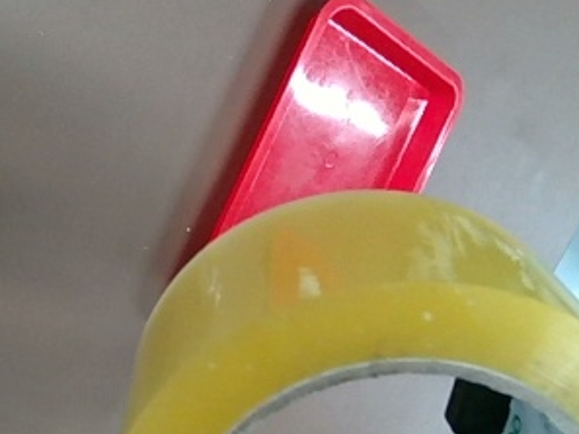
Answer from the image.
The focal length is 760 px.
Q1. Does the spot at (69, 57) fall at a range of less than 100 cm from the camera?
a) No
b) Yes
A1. b)

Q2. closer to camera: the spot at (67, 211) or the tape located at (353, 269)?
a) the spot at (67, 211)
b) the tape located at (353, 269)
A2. b)

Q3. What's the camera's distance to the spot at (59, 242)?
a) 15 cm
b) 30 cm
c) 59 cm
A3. c)

